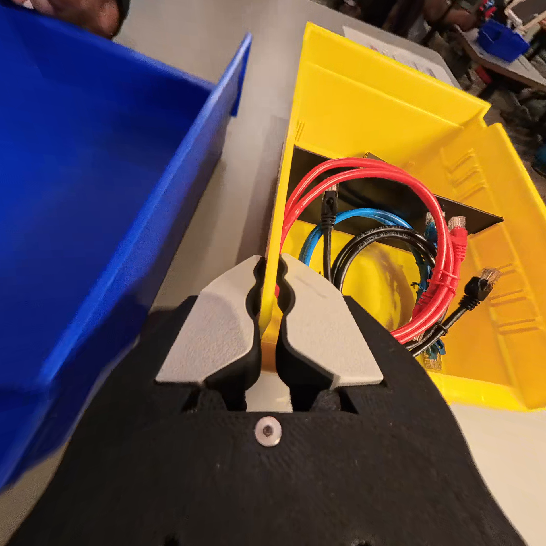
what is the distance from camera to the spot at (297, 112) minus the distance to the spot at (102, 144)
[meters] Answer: -0.059 meters
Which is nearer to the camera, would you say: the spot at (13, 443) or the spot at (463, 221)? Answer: The spot at (13, 443)
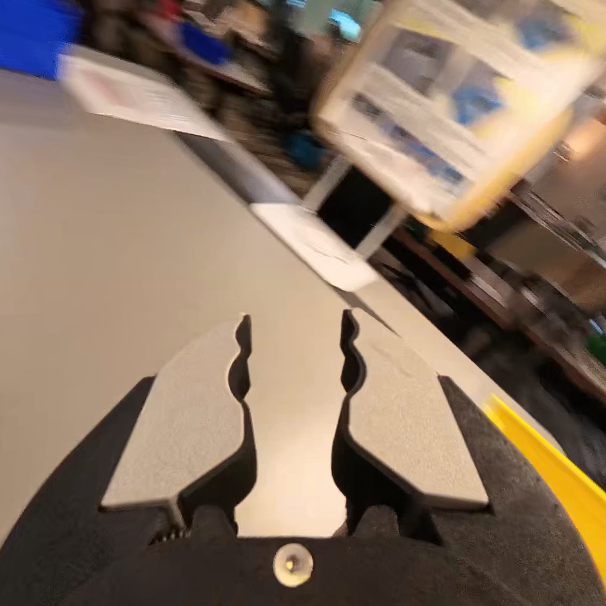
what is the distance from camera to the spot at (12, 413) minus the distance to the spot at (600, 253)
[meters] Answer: -3.172 meters
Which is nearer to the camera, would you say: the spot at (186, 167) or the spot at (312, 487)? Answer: The spot at (312, 487)
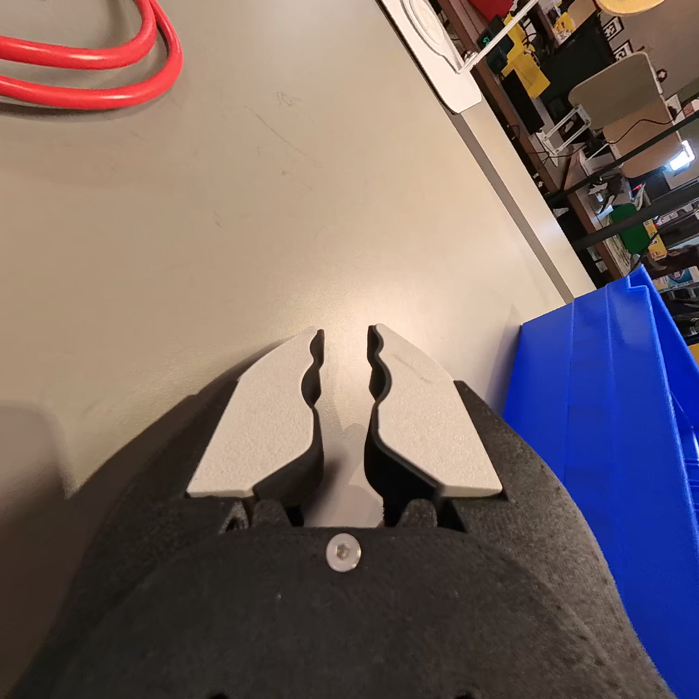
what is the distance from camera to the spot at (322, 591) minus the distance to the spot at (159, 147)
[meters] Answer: -0.094 meters
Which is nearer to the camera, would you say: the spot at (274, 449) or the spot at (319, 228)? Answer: The spot at (274, 449)
